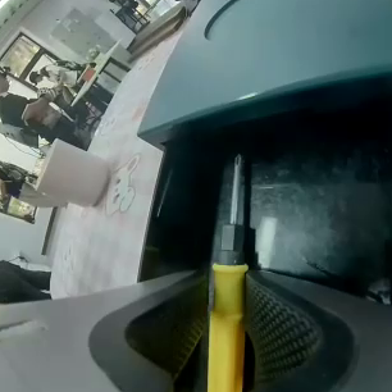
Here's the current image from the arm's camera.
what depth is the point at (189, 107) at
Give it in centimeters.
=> 9.2 cm
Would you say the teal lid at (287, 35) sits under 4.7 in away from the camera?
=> yes
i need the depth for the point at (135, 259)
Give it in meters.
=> 0.201 m
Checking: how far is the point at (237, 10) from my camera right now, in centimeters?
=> 9.9 cm
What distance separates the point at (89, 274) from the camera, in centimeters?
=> 26.7 cm
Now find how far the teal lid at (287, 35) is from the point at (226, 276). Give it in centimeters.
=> 12.4 cm
